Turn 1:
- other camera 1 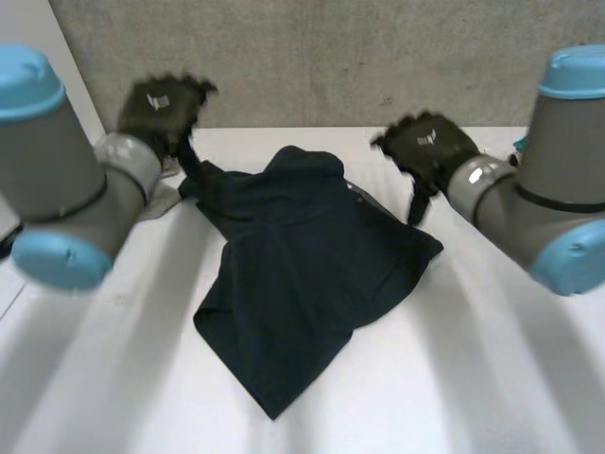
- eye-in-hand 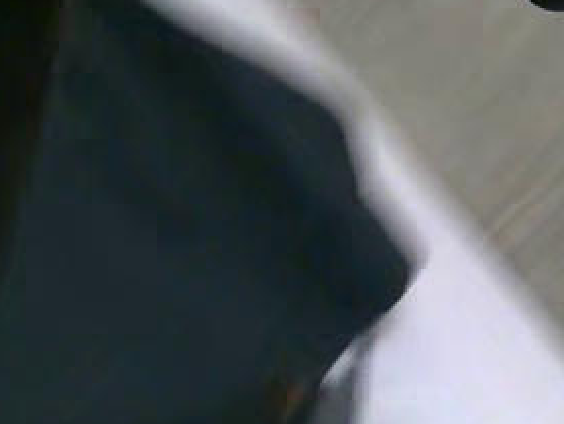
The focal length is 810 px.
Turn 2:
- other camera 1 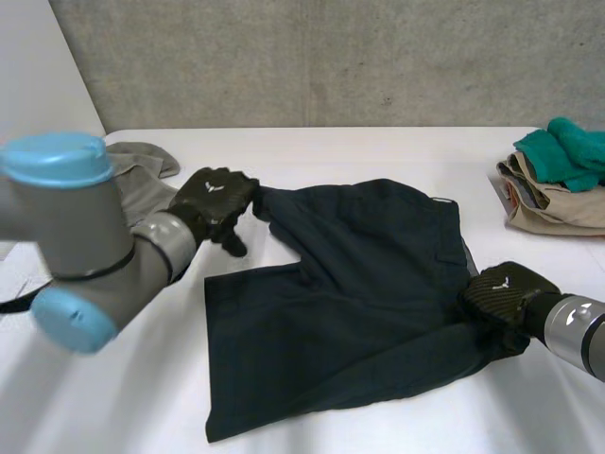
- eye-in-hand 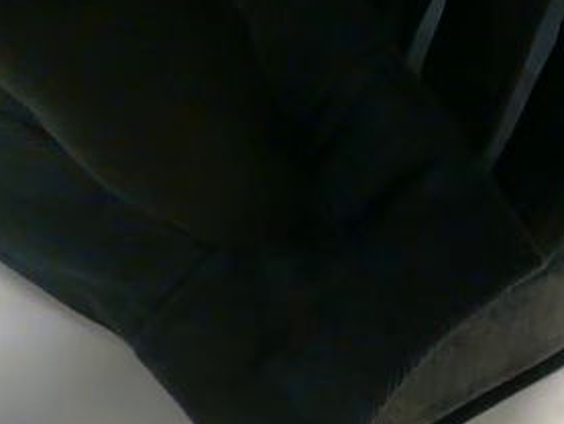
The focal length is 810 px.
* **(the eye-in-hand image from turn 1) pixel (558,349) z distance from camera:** 23.9 in
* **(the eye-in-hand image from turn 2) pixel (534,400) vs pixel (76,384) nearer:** Pixel (76,384)
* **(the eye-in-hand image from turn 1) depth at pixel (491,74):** 26.3 in
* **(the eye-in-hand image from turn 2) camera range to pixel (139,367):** 6.2 in
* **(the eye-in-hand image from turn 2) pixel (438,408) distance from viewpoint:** 6.7 in
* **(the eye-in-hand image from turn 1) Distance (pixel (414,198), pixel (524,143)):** 4.0 in
